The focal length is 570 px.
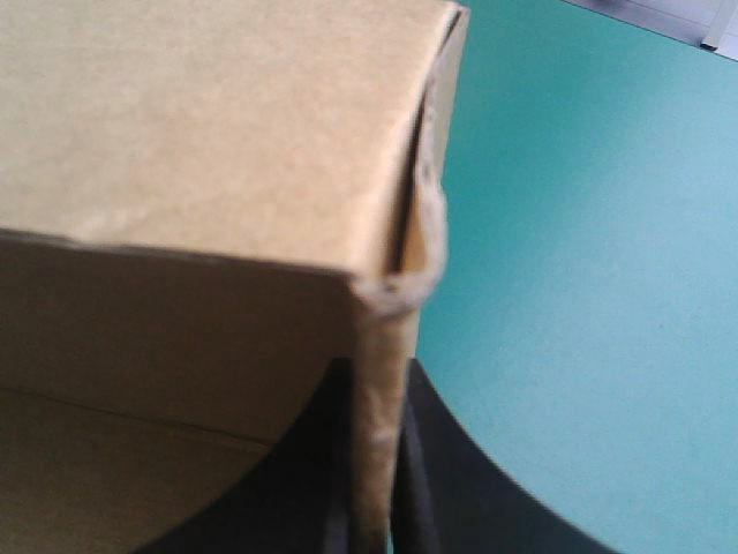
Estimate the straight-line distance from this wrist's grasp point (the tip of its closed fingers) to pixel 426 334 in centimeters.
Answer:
15.6

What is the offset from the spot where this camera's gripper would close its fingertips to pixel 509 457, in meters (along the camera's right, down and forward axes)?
(0.058, 0.055, 0.119)

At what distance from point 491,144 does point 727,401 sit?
7.33 inches

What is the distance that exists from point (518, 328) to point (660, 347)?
0.066 meters

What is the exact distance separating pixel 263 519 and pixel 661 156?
0.354 meters

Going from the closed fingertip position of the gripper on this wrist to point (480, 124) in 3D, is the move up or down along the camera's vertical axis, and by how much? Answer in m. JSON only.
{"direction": "up", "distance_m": 0.114}

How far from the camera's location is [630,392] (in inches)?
10.18

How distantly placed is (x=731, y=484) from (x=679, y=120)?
23.1cm

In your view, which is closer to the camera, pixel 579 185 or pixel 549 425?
pixel 549 425

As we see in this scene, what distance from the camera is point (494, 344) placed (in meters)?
0.273

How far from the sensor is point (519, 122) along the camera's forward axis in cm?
36.9

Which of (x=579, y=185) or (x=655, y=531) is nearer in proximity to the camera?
(x=655, y=531)

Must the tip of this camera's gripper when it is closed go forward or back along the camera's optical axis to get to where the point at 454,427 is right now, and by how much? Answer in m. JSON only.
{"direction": "back", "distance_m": 0.032}

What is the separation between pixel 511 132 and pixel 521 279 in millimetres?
114

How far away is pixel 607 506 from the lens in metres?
0.230

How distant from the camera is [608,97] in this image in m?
0.385

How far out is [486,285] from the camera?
29.3cm

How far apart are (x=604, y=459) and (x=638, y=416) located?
27 millimetres

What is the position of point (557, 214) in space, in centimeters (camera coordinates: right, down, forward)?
(10.7, -2.0, 32.2)

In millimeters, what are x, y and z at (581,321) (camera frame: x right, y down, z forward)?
(105, 35, 281)

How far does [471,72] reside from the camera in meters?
0.402

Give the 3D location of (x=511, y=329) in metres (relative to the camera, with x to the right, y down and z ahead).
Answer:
(0.070, 0.039, 0.278)

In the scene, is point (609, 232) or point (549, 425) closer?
point (549, 425)

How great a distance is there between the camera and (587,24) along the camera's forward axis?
438 millimetres

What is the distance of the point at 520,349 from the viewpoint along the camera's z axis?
0.891ft
